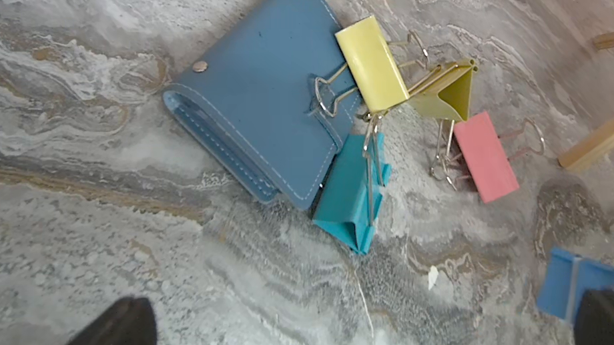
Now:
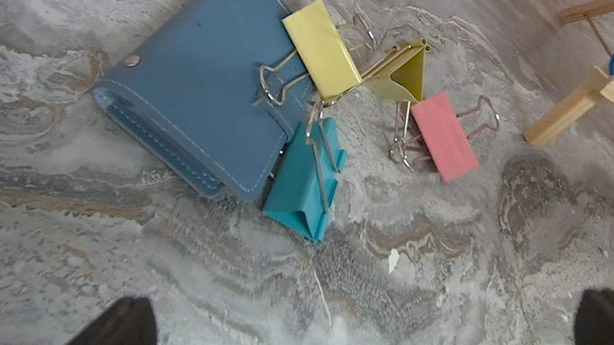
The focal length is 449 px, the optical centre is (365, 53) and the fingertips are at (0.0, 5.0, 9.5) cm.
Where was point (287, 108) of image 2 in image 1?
[338, 120]
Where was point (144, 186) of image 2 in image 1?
[204, 188]
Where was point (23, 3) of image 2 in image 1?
[100, 6]
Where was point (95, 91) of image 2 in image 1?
[164, 94]
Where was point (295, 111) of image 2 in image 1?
[344, 123]
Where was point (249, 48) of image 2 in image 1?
[304, 60]
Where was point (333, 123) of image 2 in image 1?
[381, 137]
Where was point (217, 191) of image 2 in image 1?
[272, 197]
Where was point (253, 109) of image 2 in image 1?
[307, 119]
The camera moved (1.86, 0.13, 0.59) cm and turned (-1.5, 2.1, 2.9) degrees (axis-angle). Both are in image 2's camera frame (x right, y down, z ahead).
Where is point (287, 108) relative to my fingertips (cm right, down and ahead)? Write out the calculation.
Match in image 1: (338, 120)
Lens distortion: small
Corrected for the turn = (338, 120) rotated by (1.5, -2.1, -2.9) degrees = (325, 110)
Shift in x = 325 - 287 = 38 px
Pixels from centre = 325 - 365 = -40 px
Depth = (focal length × move right - pixels from centre × move ahead) / shift = (449 × 1.86 - (-40) × 0.59) / 38 = (835.14 - (-23.6)) / 38 = 858.74 / 38 = 22.6 cm
Right of the camera ≈ -3.9 cm
Down from the camera ≈ 2.6 cm
Offset = (right, down, depth) - fingertips = (-3.9, 2.6, 22.6) - (0.0, 5.0, 9.5) = (-3.9, -2.4, 13.1) cm
Between the fingers? no
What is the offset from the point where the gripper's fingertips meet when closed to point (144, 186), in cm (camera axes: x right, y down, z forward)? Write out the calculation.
Match in image 1: (204, 188)
Lens distortion: small
Corrected for the turn = (204, 188) rotated by (1.5, -2.1, -2.9) degrees = (193, 185)
Shift in x = 193 - 144 = 49 px
Pixels from centre = 193 - 365 = -172 px
Depth = (focal length × move right - pixels from centre × move ahead) / shift = (449 × 1.86 - (-172) × 0.59) / 49 = (835.14 - (-101.48)) / 49 = 936.62 / 49 = 19.1 cm
Right of the camera ≈ -9.4 cm
Down from the camera ≈ 5.3 cm
Offset = (right, down, depth) - fingertips = (-9.4, 5.3, 19.1) - (0.0, 5.0, 9.5) = (-9.4, 0.3, 9.6) cm
Between the fingers? no
